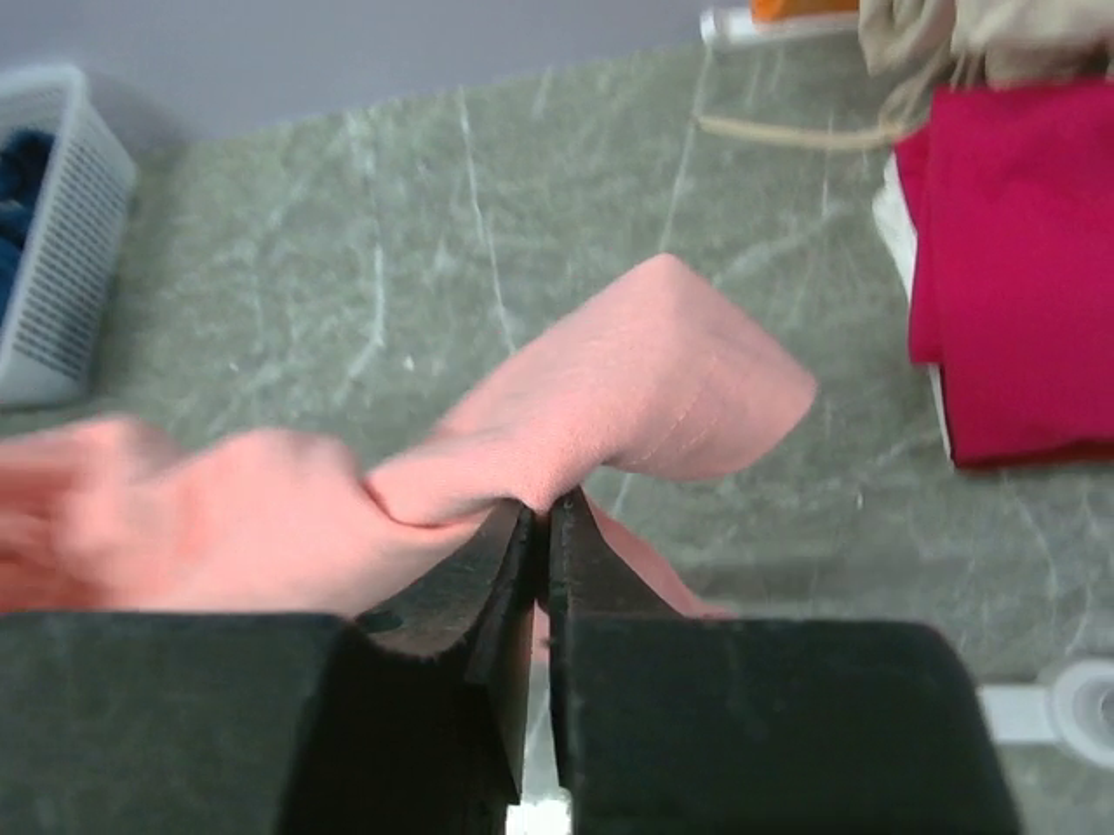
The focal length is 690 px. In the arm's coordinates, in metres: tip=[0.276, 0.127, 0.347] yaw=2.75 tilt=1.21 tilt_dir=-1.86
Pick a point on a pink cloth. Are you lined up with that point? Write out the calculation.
Pink cloth: pixel (611, 402)
Where the gripper would land, going straight down: (546, 499)
Offset right in the image ≈ 0.015 m
Offset up in the image ≈ 0.020 m
Image right, in the arm's axes = (cos(yaw), sin(yaw)) = (cos(2.75), sin(2.75)) = (-0.924, 0.382)
Image up, in the arm's axes = (-sin(yaw), cos(yaw)) = (-0.382, -0.924)
Move = offset right × image right + offset up × image up = 0.015 × (-0.924, 0.382) + 0.020 × (-0.382, -0.924) = (-0.022, -0.013) m
Goal = tip + move = (0.276, 0.127) + (-0.022, -0.013) = (0.254, 0.114) m
Distance to move = √((-0.022)² + (-0.013)²) = 0.026 m
Lined up (within 0.02 m)? 0.026 ≥ 0.02, so no
